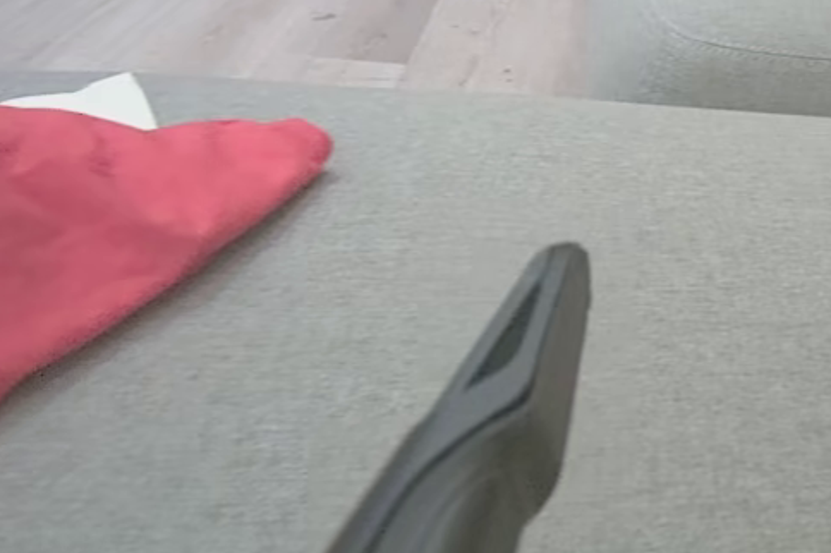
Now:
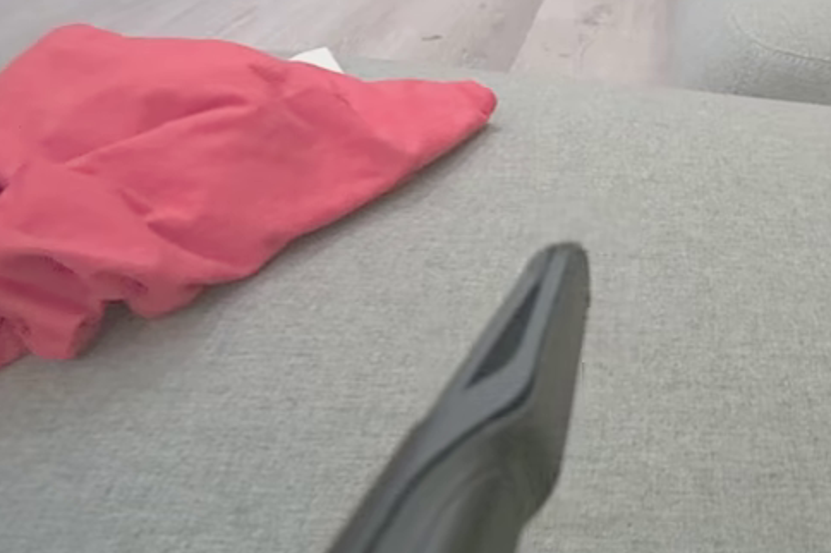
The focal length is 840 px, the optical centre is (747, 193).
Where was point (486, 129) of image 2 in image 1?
[319, 181]
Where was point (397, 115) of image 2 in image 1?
[184, 181]
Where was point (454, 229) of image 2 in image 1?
[257, 339]
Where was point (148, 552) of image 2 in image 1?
out of view
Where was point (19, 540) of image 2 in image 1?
out of view
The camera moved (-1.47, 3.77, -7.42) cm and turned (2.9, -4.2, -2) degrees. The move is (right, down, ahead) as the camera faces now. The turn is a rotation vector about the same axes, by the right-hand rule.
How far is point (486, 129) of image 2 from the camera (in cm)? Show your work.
Same point in image 1: (319, 181)
Lens distortion: small
Without the rotation = (319, 181) rotated by (-2.9, 4.2, 2) degrees = (394, 210)
Parallax in x = 394 - 486 = -92 px
Pixels from centre = 394 - 747 = -353 px
Depth = (focal length * move right - pixels from centre * move ahead) / parallax = (840 * (-1.47) - (-353) * (-7.42)) / (-92) = (-1234.8 - 2619.26) / (-92) = -3854.06 / (-92) = 41.9 cm
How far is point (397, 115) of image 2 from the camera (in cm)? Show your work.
Same point in image 1: (184, 181)
Lens distortion: too large to triangulate
Depth by eye ~ 36.1 cm
